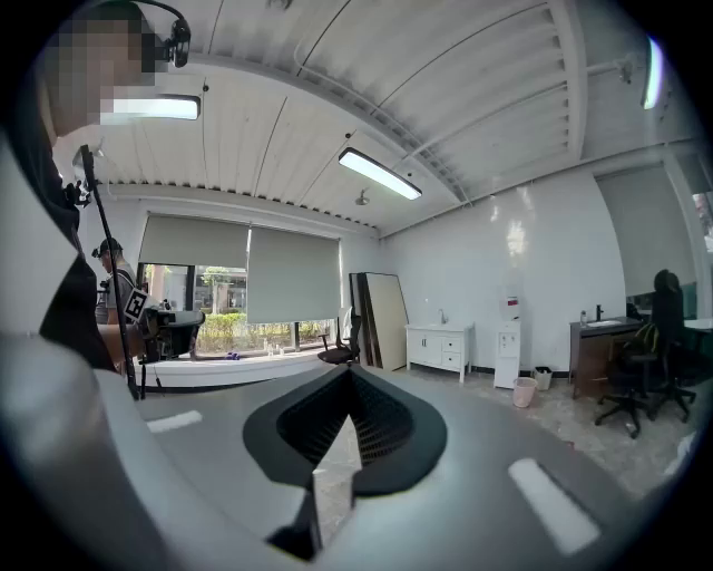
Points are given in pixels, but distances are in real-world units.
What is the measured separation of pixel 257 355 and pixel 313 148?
2958mm

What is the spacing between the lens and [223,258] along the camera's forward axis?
7.066ft

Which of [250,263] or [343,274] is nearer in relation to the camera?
[250,263]

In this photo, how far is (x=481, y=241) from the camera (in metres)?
2.198

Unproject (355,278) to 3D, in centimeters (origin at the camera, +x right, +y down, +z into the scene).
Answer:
(4.9, -7.6, 321.4)

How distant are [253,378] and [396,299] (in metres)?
2.825

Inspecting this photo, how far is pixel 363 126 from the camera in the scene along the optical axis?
1135 mm

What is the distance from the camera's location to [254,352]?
2327 mm

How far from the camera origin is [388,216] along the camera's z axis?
3.219 metres

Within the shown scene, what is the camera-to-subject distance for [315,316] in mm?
2934

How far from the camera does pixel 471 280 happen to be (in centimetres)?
232.6

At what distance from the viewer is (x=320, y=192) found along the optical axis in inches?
92.86

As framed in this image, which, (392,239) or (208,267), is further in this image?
(392,239)

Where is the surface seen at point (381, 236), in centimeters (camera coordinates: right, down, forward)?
(65.3, -104.8, 377.6)

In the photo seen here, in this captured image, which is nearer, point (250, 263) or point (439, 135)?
point (439, 135)

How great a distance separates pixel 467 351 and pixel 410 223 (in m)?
2.480

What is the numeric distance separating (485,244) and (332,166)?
2465mm

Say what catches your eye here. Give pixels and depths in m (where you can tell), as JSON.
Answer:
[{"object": "dispenser", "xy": [508, 355]}, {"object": "cabinet", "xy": [440, 346], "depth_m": 2.241}]
